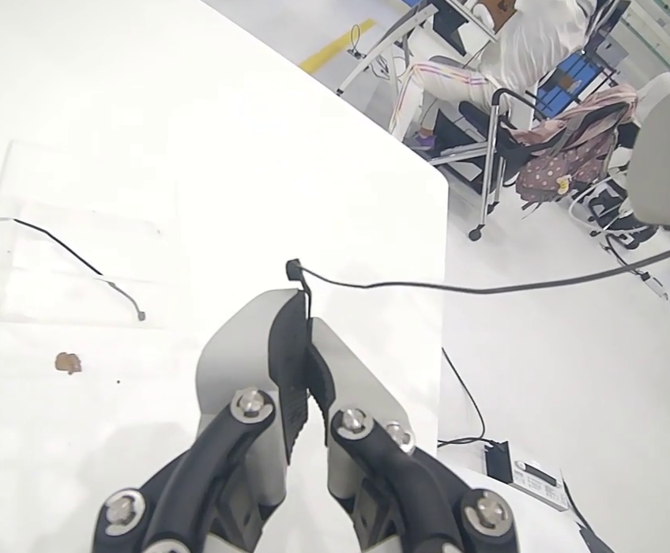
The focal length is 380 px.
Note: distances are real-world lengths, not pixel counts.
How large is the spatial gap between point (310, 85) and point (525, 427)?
139.1 centimetres

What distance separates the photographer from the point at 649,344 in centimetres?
249.3

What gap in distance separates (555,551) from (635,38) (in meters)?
5.509

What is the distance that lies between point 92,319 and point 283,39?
9.376ft

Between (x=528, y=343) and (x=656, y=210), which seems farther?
(x=528, y=343)

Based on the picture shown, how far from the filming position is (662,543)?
54.81 inches

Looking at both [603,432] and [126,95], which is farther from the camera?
[603,432]

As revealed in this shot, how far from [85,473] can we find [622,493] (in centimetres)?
197.4

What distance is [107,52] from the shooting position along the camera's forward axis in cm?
37.5

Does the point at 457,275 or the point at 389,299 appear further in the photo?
the point at 457,275

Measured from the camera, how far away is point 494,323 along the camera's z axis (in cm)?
174.7

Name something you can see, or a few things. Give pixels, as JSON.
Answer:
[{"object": "black zip tie", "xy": [293, 268]}]

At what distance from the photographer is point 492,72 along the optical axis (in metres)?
1.964

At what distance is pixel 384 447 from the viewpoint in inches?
3.03

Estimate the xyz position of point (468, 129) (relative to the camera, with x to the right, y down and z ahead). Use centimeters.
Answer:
(71.9, -79.3, 219.1)

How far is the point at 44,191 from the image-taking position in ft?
0.788

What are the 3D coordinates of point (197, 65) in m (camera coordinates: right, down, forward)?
(-0.161, -0.246, 0.449)

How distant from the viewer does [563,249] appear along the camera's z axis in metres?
2.761
